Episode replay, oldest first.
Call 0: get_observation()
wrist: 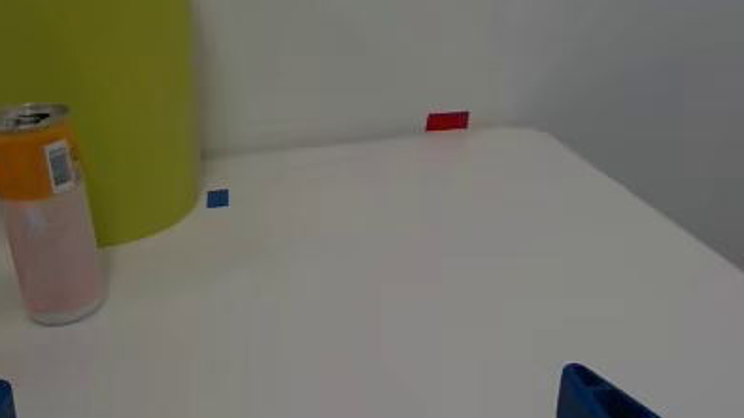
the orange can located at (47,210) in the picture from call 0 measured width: 5.0 cm
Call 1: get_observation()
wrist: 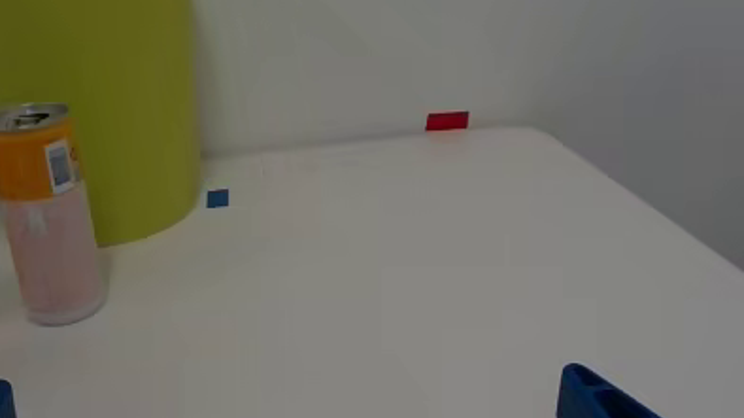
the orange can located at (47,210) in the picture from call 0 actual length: 13.9 cm
